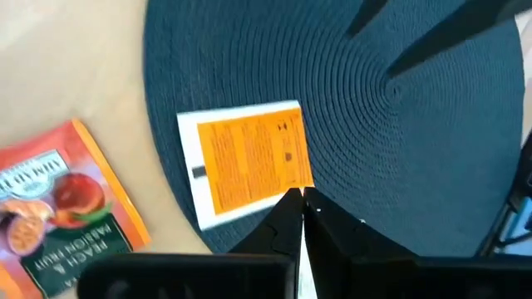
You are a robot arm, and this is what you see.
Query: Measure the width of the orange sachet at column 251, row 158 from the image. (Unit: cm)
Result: Approx. 8.6 centimeters
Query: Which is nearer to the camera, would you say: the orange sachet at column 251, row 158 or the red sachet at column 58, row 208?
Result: The red sachet
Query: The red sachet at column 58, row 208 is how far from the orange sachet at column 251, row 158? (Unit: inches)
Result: Approx. 4.3 inches
